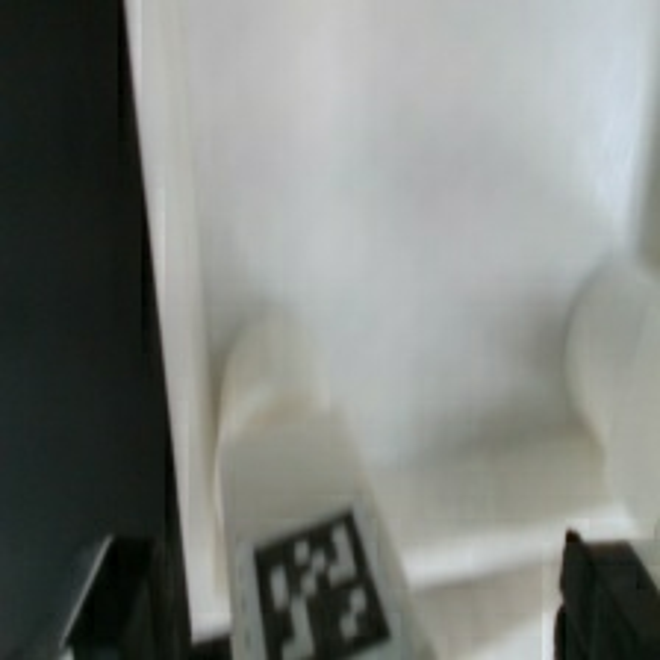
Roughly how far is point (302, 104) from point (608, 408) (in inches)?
4.13

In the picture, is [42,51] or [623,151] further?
[623,151]

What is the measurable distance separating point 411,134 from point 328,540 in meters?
0.075

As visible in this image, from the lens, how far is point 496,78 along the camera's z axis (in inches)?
5.30

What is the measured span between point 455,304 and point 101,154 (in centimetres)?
10.6

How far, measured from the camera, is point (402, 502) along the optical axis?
149 mm

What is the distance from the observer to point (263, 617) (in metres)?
0.079

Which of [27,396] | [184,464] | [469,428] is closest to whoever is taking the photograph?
[184,464]

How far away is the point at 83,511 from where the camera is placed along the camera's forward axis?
14.9 cm

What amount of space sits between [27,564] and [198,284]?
8.0cm

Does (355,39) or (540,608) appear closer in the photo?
(355,39)

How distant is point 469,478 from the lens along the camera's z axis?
15.5 centimetres

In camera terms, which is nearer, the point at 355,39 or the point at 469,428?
the point at 355,39

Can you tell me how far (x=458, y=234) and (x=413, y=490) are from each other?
49 mm

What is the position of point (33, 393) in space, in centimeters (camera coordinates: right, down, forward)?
(-8.9, 1.1, 13.8)

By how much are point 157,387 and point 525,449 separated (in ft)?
0.405

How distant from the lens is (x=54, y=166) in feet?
0.411

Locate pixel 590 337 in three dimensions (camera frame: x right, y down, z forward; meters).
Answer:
(0.082, 0.002, 0.150)

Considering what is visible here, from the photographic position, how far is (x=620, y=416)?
13.8cm

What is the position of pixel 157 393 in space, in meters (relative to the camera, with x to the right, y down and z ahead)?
(-0.055, 0.012, 0.144)

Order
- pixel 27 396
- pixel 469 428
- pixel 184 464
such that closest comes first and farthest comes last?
1. pixel 184 464
2. pixel 27 396
3. pixel 469 428

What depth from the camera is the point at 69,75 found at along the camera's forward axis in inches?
4.75

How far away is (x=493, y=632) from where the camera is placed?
0.493 feet
